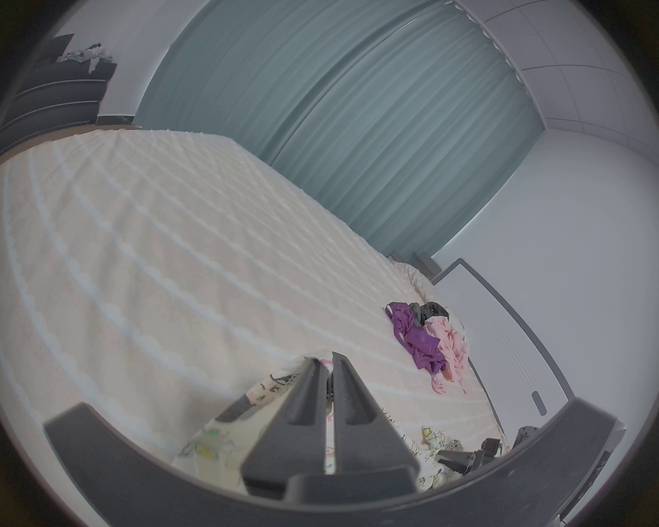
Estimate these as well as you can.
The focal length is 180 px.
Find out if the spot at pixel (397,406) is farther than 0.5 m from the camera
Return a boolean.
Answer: False
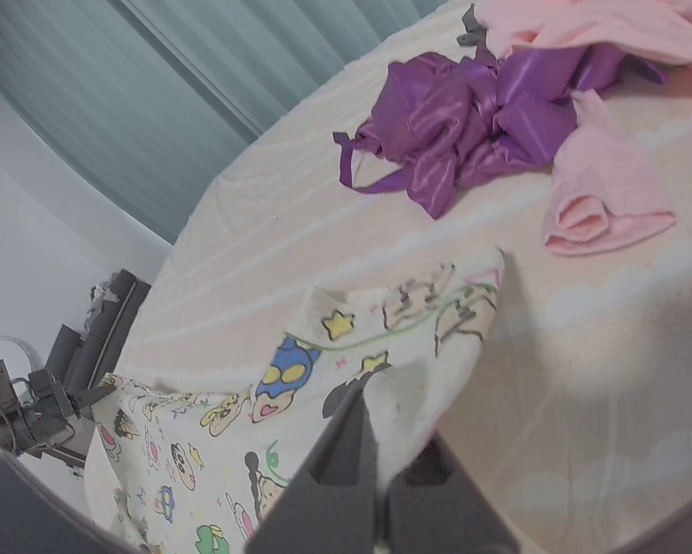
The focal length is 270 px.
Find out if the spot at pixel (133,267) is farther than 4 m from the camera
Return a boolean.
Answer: False
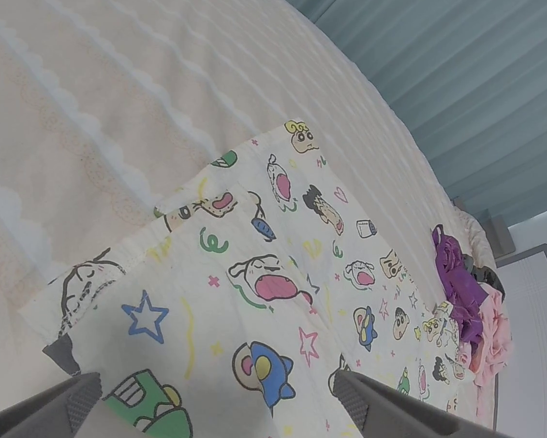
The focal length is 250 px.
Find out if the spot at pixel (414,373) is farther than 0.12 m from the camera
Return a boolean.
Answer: True
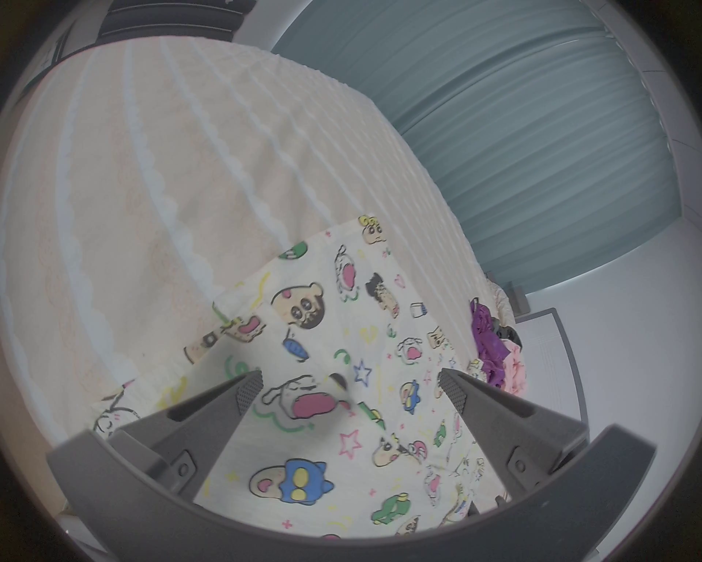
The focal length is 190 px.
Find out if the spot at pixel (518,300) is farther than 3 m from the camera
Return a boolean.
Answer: False
